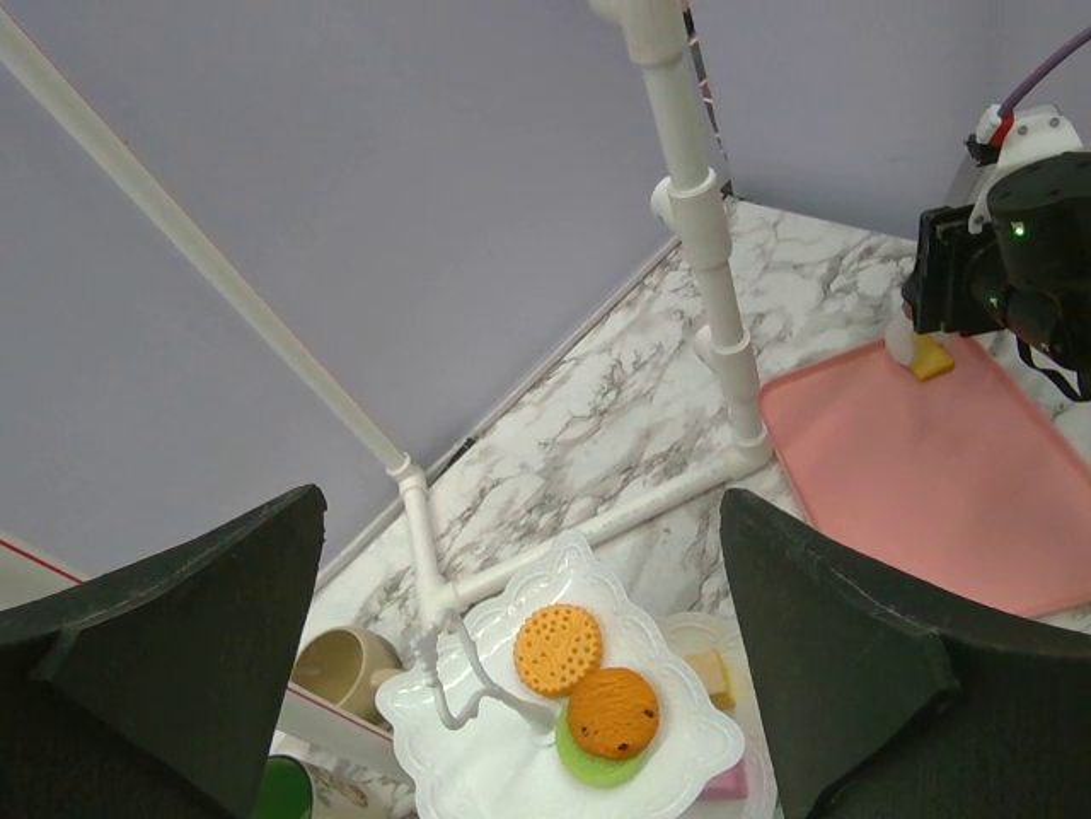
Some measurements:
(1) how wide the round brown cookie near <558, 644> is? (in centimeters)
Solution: I'd put it at 5 cm.
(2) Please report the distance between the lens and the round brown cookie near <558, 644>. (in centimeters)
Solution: It's 34 cm away.
